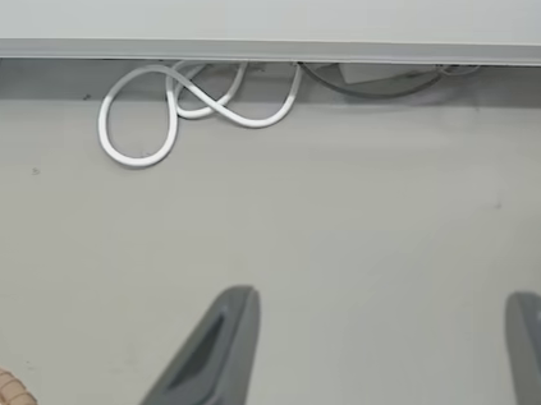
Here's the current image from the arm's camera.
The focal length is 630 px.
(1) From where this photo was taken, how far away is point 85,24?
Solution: 62.8 cm
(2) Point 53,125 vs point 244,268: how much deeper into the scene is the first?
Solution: 17.6 cm
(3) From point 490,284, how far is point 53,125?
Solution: 46.5 cm
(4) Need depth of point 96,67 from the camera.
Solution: 75.6 cm
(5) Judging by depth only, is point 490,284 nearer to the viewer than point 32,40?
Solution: Yes
